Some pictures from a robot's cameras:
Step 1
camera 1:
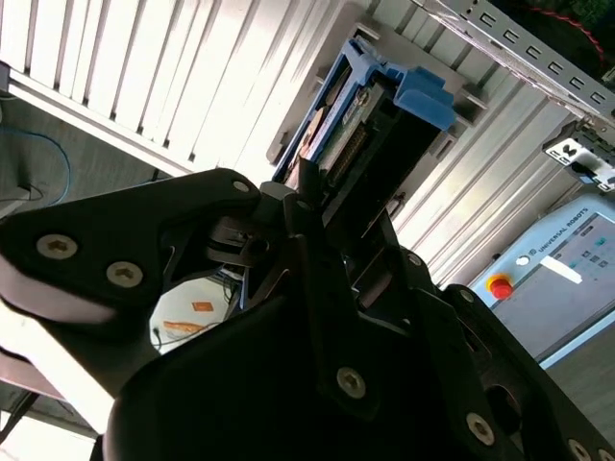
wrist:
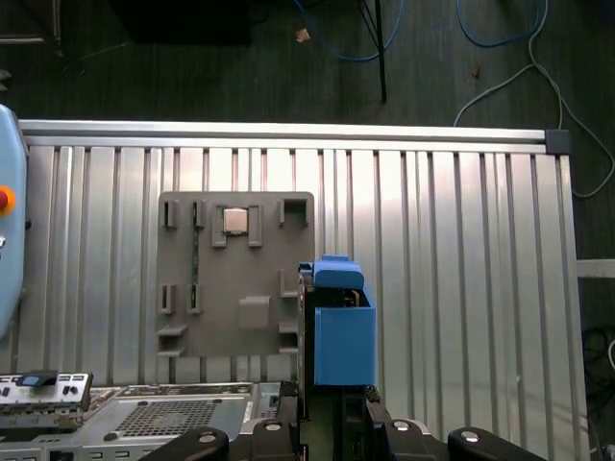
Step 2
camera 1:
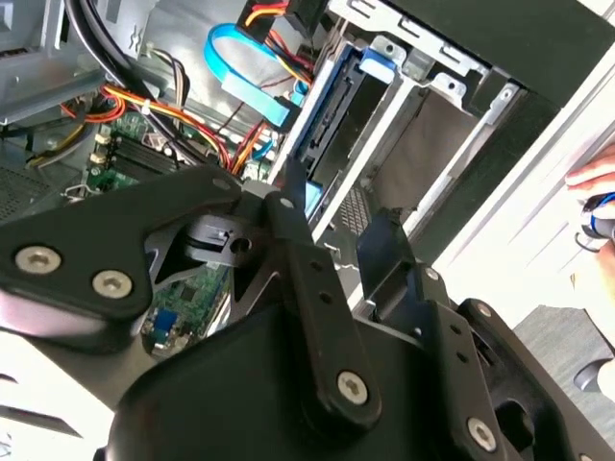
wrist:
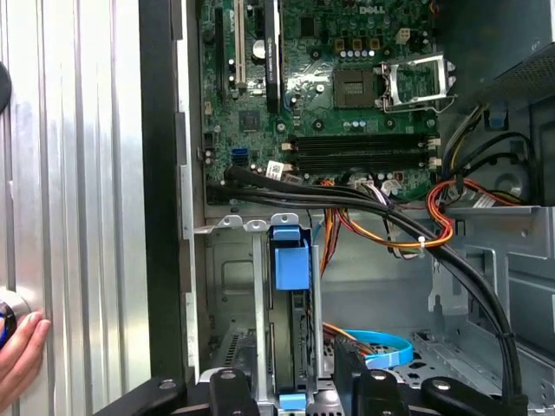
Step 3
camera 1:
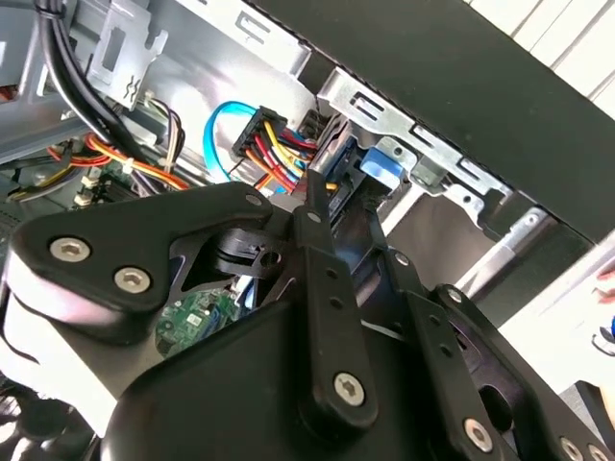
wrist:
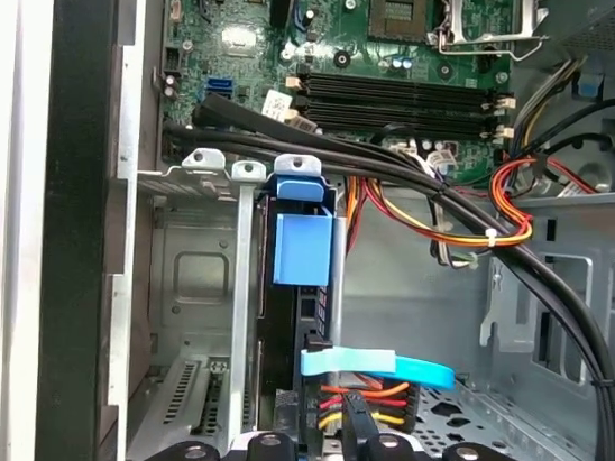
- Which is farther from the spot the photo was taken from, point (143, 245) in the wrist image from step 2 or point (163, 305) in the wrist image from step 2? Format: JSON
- {"result": "point (143, 245) in the wrist image from step 2"}
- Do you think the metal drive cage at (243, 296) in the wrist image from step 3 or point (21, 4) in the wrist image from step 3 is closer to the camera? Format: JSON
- {"result": "metal drive cage at (243, 296) in the wrist image from step 3"}
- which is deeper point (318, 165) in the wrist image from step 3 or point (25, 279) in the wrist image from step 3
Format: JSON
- {"result": "point (25, 279) in the wrist image from step 3"}
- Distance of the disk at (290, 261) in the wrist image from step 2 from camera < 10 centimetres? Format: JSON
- {"result": false}
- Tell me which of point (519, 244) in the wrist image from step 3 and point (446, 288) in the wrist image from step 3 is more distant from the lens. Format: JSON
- {"result": "point (446, 288) in the wrist image from step 3"}
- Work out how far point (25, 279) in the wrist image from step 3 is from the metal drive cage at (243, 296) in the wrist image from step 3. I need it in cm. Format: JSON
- {"result_cm": 21.2}
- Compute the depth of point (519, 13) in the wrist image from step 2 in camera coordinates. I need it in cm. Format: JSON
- {"result_cm": 24.4}
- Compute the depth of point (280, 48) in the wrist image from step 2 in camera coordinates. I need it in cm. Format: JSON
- {"result_cm": 29.8}
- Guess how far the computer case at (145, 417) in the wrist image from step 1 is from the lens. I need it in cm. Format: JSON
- {"result_cm": 37.2}
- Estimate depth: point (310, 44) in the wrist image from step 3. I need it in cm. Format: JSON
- {"result_cm": 30.6}
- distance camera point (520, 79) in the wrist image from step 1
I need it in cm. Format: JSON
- {"result_cm": 147.6}
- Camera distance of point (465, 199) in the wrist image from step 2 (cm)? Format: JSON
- {"result_cm": 33.4}
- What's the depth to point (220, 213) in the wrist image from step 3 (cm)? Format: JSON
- {"result_cm": 31.3}
